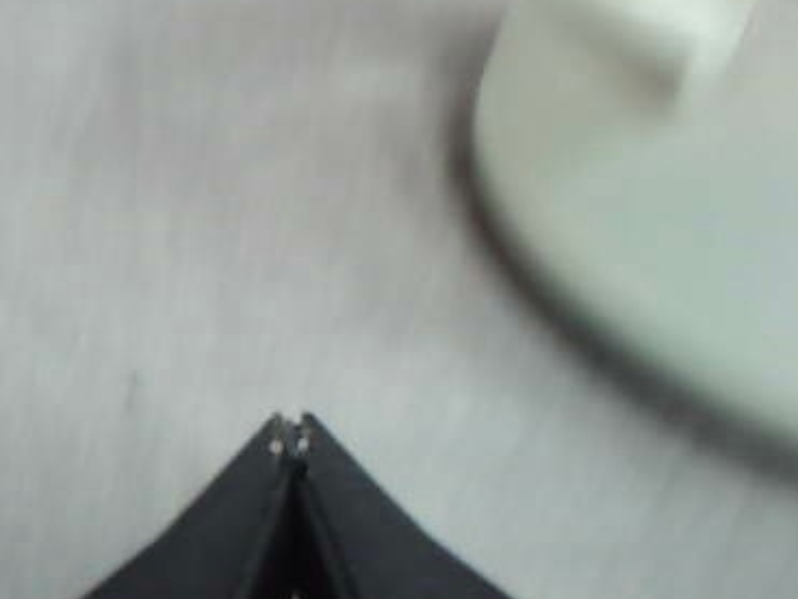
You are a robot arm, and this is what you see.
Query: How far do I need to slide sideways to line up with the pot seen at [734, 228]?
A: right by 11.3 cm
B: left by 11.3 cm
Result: A
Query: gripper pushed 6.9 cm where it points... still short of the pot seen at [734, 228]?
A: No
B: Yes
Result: B
